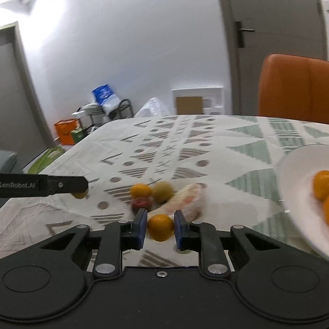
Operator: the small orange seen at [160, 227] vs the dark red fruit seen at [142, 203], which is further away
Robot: the dark red fruit
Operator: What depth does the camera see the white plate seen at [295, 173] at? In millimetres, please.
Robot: 203 millimetres
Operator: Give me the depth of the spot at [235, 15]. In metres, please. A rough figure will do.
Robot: 1.07 metres
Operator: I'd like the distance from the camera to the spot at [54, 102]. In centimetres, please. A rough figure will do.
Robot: 224 centimetres
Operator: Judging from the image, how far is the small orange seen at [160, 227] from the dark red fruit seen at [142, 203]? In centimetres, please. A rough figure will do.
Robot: 11 centimetres
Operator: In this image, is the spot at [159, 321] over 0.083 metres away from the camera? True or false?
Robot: false
